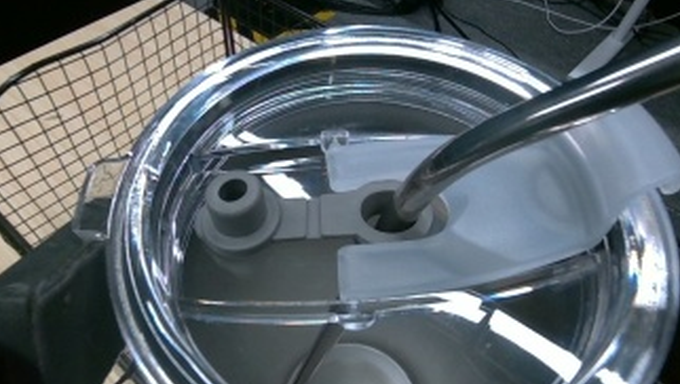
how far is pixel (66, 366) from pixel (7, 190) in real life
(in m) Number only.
0.40
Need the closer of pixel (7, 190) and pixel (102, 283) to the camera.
pixel (102, 283)
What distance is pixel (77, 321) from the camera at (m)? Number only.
0.06
